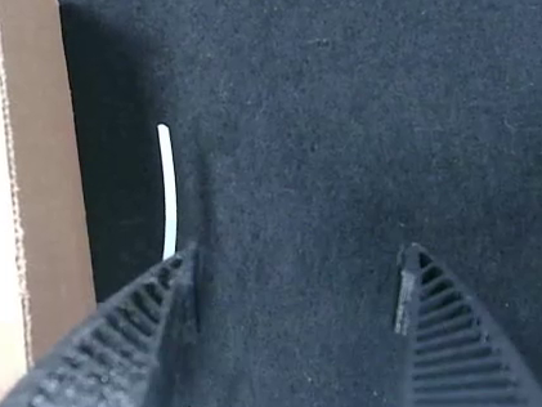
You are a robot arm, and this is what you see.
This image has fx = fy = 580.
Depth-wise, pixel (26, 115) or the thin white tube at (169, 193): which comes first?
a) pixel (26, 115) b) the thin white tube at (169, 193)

a)

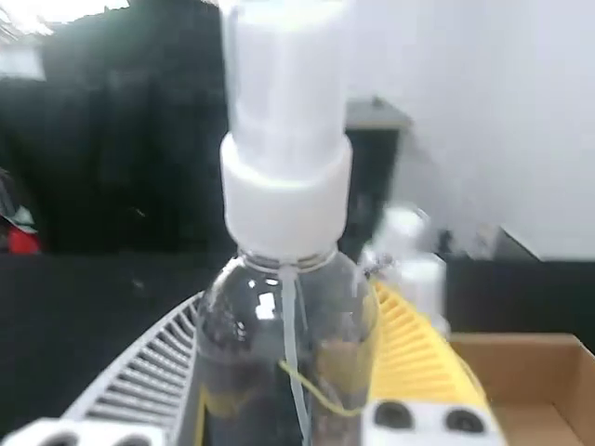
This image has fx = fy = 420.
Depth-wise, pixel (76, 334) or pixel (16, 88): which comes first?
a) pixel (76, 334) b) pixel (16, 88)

a)

